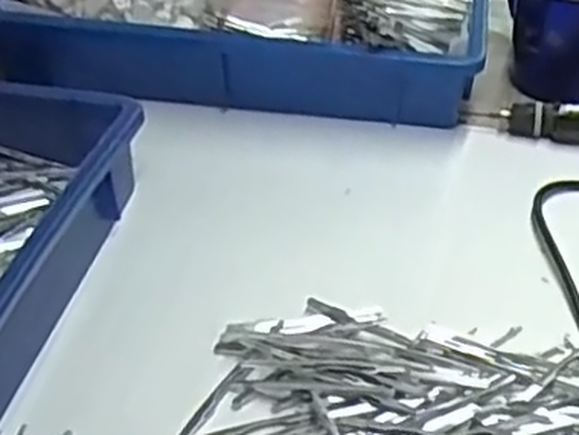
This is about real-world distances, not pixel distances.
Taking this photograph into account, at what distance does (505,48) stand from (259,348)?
439 mm

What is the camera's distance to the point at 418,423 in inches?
20.11

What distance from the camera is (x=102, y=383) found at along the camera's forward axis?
22.64 inches

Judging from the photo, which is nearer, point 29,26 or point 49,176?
point 49,176

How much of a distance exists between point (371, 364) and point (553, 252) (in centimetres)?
17.9

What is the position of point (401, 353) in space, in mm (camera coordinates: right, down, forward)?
(72, 87, 563)

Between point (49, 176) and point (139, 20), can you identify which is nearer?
point (49, 176)

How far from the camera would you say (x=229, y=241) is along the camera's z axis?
652 millimetres

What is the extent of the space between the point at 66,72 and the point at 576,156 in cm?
45.0

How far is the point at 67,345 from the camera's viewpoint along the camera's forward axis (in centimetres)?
60.3

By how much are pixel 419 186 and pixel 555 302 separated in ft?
0.544

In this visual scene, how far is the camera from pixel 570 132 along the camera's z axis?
746 mm

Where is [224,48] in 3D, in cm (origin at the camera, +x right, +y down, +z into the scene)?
(-5.2, -14.1, 77.0)

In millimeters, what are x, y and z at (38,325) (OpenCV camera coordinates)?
(-157, 70, 586)

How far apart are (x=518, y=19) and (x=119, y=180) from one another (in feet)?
1.262

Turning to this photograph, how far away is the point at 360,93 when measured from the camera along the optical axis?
76.2cm

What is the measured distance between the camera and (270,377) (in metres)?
0.560

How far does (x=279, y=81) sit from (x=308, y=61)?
0.033m

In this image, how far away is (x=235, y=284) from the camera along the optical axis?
630 millimetres

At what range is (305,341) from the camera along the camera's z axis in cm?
57.8
